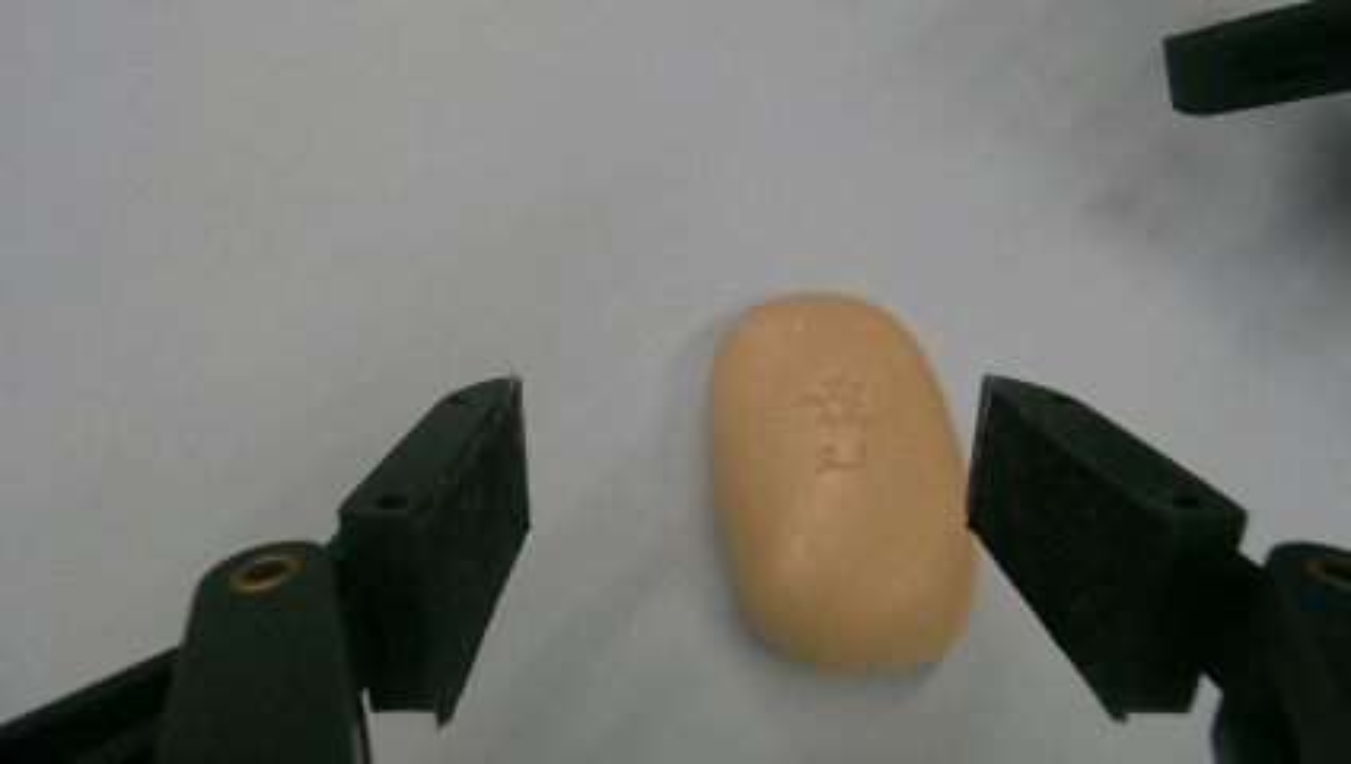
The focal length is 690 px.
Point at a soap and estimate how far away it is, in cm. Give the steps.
Location: (836, 475)
Opposite edges: (814, 295), (863, 670)
Size in the image = √((863 − 814)² + (670 − 295)²) = 378 px
Actual size ≈ 8.8 cm
Depth = focal length × actual size / size in the image = 690 × 8.8 / 378 = 16.1 cm
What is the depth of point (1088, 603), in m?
0.077
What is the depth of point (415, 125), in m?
0.231
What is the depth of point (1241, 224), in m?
0.220
